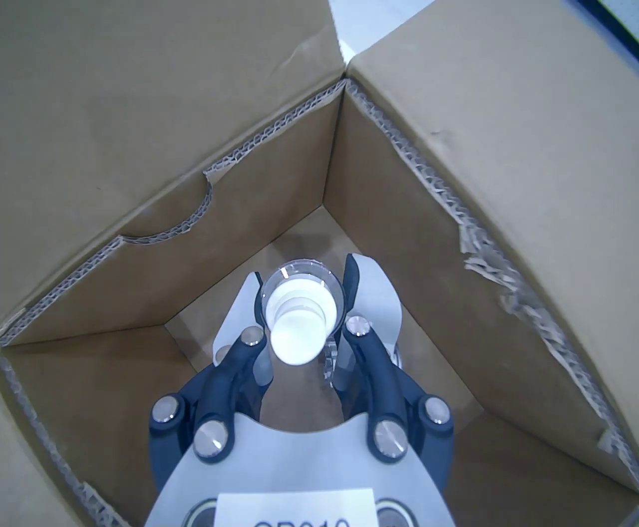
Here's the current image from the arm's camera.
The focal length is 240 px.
At what distance from the camera does the spot at pixel (108, 253) appear?
approximately 12.3 centimetres
Give the depth of the curved hand cutout located at (200, 210) relative to the camera.
approximately 14.5 centimetres
I'd like the distance from the camera to the spot at pixel (349, 149).
approximately 16.2 centimetres
Report the depth value at the spot at pixel (547, 319).
approximately 11.2 centimetres
